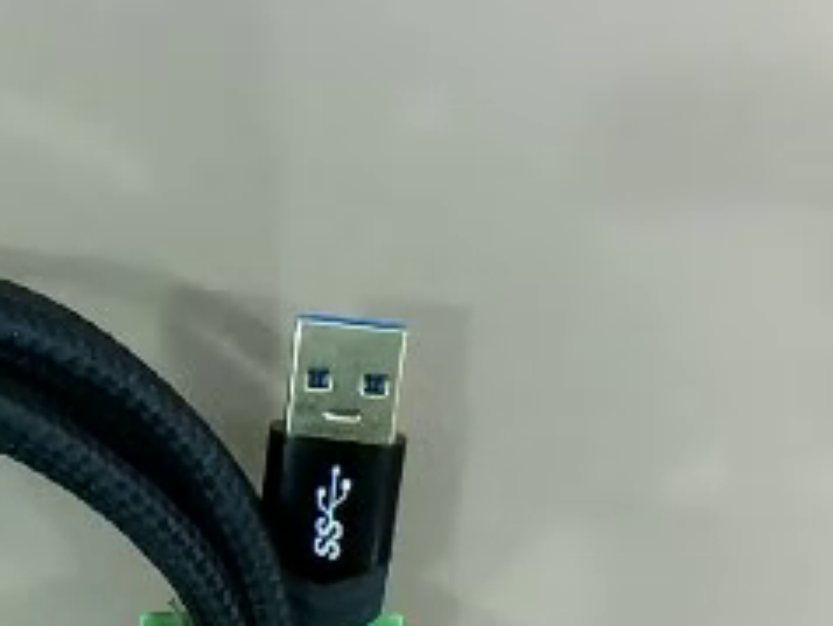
**Question:** how far away is the USB plug @ (351, 421) from the camera in this shot
Report lengths in m.
**Answer:** 0.130 m

**Question:** Roughly how long would you say the USB plug @ (351, 421) is, in m?
**Answer:** 0.029 m

**Question:** What would you say the width of the USB plug @ (351, 421) is, in m?
**Answer:** 0.014 m

